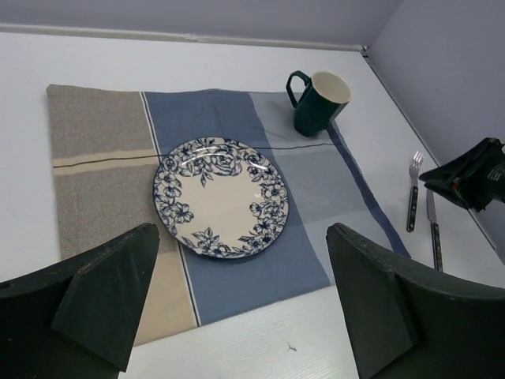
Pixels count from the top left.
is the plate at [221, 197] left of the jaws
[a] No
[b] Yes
b
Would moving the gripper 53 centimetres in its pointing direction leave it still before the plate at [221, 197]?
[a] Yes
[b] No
b
